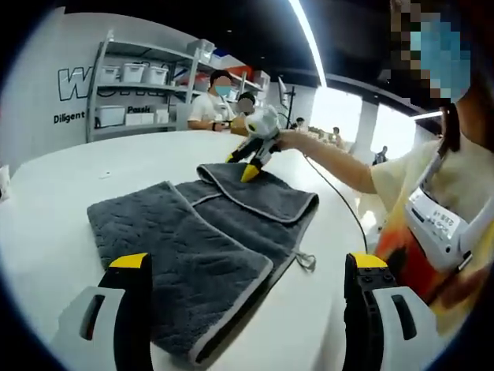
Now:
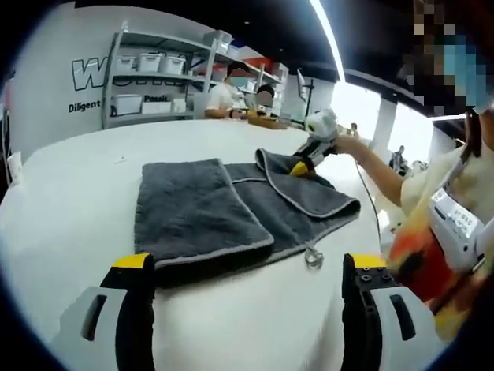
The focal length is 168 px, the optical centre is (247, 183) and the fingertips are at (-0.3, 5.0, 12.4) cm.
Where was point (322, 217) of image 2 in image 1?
[294, 220]
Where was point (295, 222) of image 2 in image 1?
[273, 232]
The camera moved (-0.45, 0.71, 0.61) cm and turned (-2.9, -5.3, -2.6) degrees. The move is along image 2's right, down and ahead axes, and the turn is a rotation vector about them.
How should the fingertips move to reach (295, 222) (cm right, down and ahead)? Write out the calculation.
In image 1: (273, 232)
Lens distortion: small
Without the rotation = (273, 232) rotated by (2.9, 5.3, 2.6) degrees = (287, 225)
Disparity in x = 287 − 295 = -8 px, too small to triangulate
Depth by eye ≈ 24.1 cm
Right of the camera ≈ 7.3 cm
Down from the camera ≈ 5.8 cm
From the fingertips = (right, down, depth) − fingertips = (7.3, 5.8, 24.1) − (-0.3, 5.0, 12.4) = (7.6, 0.8, 11.7) cm
Would the fingertips close on that exact spot? no
